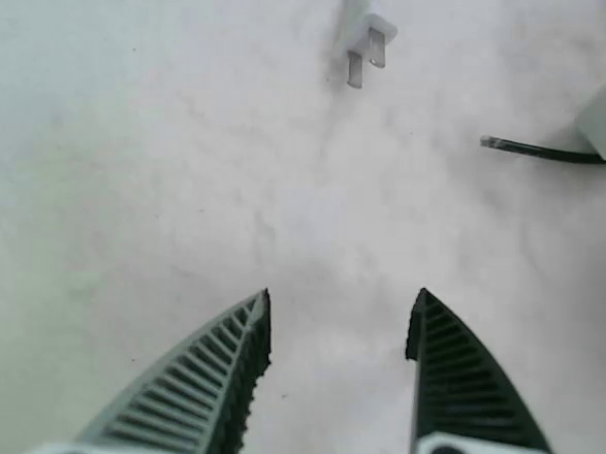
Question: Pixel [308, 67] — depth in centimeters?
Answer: 18.1 centimeters.

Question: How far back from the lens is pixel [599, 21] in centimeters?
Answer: 16.5 centimeters.

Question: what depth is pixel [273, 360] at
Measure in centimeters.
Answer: 16.6 centimeters.

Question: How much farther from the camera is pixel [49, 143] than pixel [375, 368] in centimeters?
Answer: 3.5 centimeters.

